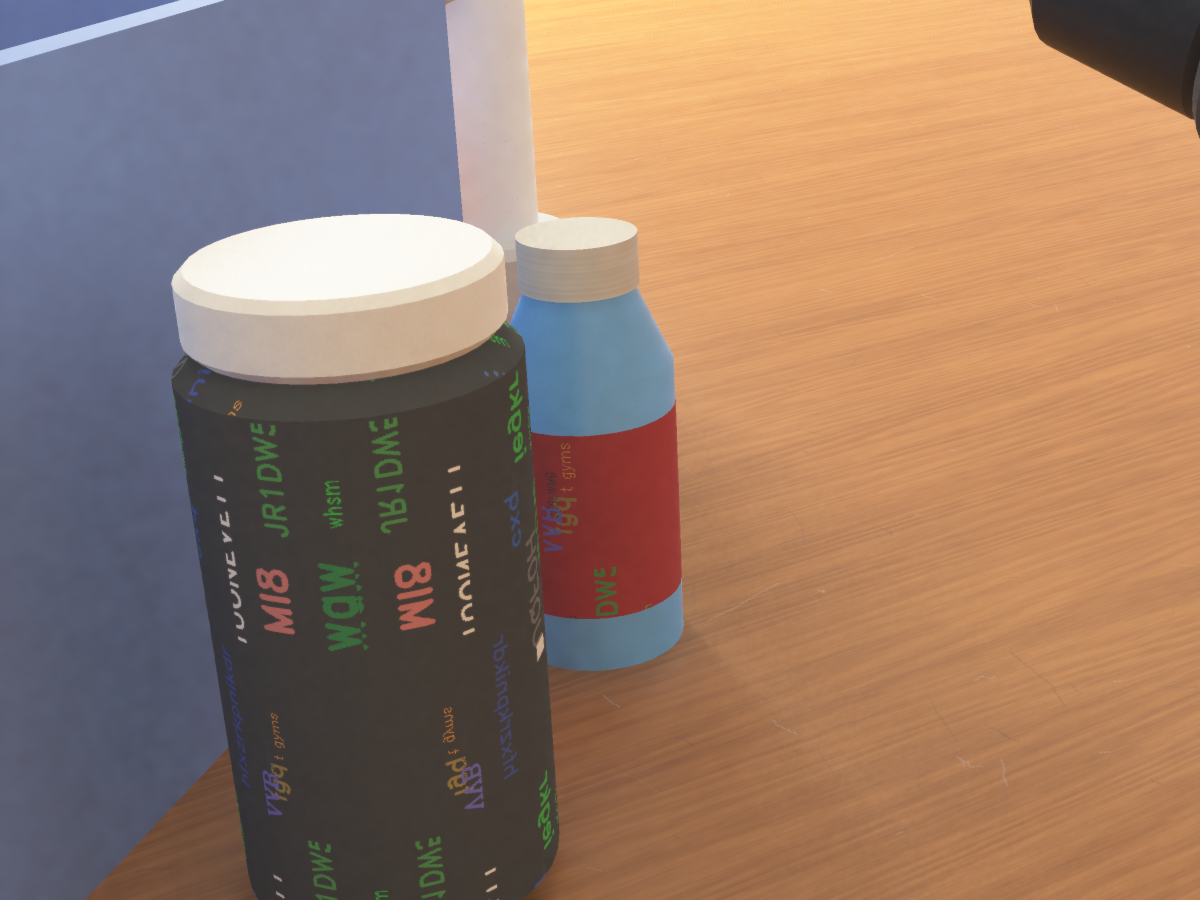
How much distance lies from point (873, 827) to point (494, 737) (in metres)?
0.095

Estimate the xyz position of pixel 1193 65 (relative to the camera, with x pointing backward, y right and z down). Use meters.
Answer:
(-0.359, 0.125, -0.081)

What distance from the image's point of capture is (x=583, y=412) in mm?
408

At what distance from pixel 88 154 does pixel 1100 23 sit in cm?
21.6

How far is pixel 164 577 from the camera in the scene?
14.86 inches

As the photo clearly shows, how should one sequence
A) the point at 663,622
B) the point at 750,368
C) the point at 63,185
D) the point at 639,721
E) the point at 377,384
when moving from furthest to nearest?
the point at 750,368 > the point at 663,622 > the point at 639,721 > the point at 63,185 > the point at 377,384

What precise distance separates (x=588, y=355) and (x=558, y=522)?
0.143 feet

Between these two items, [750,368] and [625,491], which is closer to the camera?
[625,491]

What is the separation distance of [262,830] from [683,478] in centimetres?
24.3

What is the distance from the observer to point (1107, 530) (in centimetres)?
49.6

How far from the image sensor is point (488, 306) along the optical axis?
0.302m

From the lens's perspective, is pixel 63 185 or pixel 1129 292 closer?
pixel 63 185

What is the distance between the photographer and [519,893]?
0.339 metres

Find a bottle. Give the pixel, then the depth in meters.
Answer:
(600, 445), 0.411 meters

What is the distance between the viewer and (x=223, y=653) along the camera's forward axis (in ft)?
1.052

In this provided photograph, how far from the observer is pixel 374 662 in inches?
12.03

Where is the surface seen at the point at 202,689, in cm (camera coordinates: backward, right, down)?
(-39.7, -9.3, 5.6)

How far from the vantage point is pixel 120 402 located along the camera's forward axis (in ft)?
1.169
